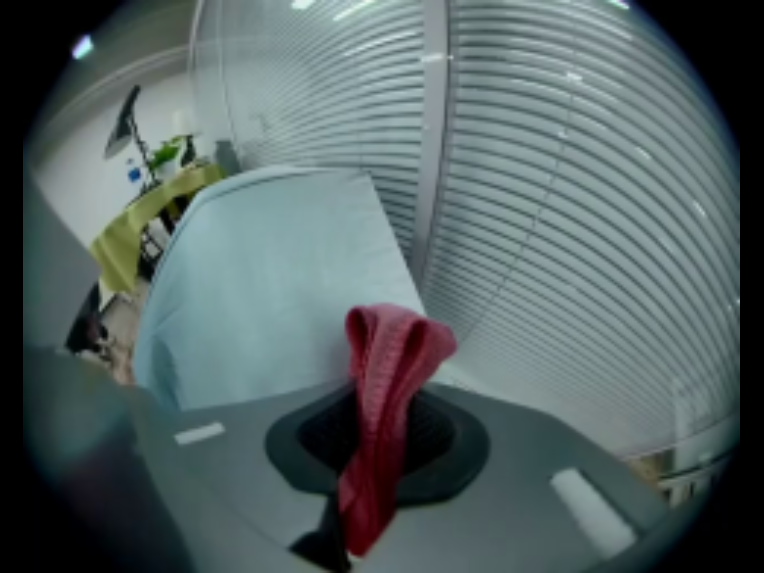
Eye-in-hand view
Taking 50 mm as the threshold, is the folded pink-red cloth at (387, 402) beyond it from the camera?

yes

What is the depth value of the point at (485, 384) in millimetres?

501 mm

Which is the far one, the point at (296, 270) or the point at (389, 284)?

the point at (389, 284)

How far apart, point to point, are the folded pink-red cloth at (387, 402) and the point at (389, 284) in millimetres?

108 mm

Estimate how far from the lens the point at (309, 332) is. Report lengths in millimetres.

117 mm

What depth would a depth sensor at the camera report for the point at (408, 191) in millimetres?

317 mm

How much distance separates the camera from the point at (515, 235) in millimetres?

246 mm

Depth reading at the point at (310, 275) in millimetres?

137 mm

